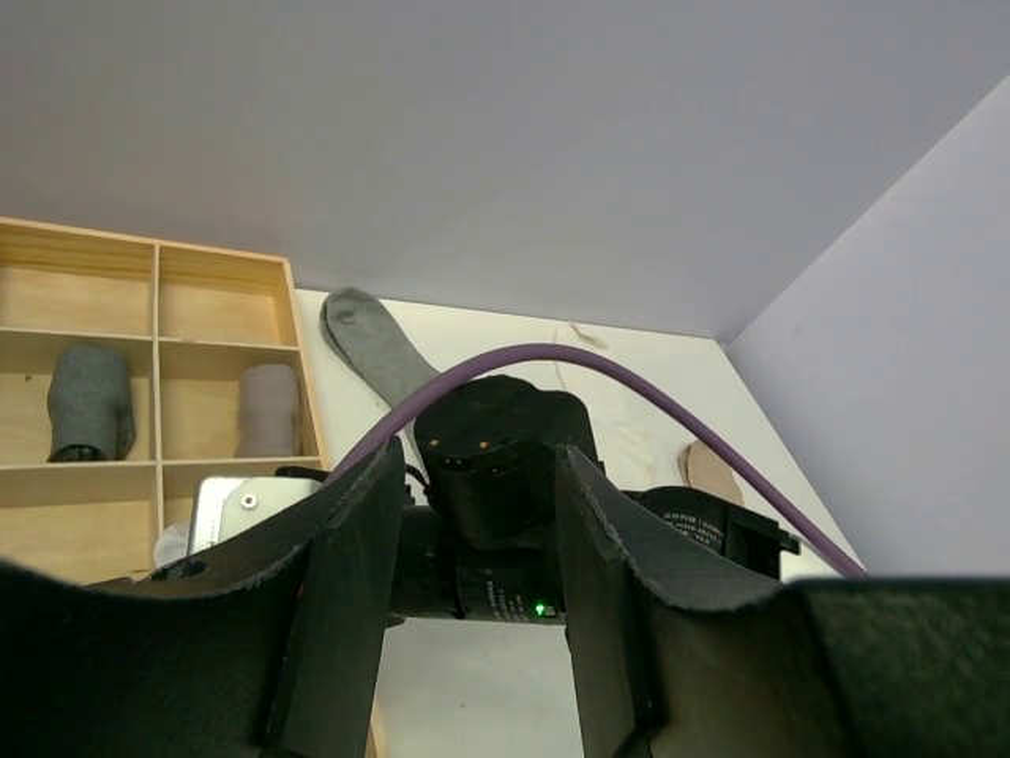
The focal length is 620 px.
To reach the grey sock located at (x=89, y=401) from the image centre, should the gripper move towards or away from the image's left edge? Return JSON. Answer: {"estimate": "towards"}
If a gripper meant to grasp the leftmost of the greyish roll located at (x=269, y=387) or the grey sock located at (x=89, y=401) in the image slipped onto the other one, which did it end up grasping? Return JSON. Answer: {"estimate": "the greyish roll"}
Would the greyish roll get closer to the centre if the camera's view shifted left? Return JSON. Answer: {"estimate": "yes"}
